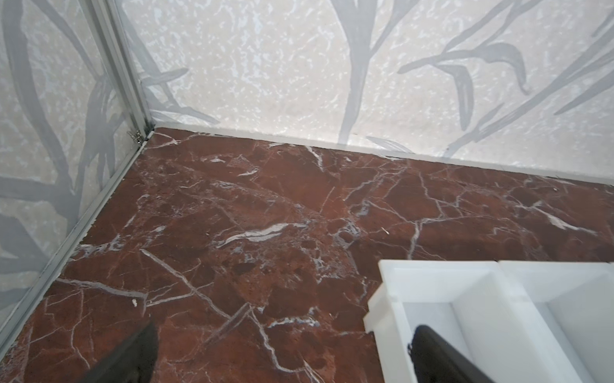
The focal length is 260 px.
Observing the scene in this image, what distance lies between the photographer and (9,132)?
0.857 feet

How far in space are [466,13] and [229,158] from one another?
393mm

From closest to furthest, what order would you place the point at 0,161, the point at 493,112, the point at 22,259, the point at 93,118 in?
the point at 0,161
the point at 22,259
the point at 93,118
the point at 493,112

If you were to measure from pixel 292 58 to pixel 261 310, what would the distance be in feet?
1.143

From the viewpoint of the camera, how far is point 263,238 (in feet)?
1.132

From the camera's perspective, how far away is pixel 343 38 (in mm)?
402

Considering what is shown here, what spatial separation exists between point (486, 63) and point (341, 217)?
1.032 ft

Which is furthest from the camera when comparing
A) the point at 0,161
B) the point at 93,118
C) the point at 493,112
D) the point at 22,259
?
the point at 493,112

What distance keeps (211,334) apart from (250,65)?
1.212ft

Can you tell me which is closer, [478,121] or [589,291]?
[589,291]

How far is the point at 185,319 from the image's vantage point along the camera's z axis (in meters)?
0.268

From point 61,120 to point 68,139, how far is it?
0.085ft

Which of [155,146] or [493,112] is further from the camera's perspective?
[493,112]

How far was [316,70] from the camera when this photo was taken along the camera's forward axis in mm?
433

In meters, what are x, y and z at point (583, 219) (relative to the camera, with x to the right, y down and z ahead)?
(0.430, 0.041, 0.458)

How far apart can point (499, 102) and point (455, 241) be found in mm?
249

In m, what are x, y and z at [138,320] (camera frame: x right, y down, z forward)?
(-0.176, 0.127, 0.258)

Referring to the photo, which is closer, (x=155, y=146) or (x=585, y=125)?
(x=155, y=146)

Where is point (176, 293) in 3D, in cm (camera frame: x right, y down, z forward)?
(-14.7, 10.8, 28.2)

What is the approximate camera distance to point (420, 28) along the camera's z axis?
1.299ft

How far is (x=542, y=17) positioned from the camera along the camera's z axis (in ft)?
1.278

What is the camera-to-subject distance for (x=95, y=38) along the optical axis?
0.364 m

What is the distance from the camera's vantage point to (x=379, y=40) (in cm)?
40.5
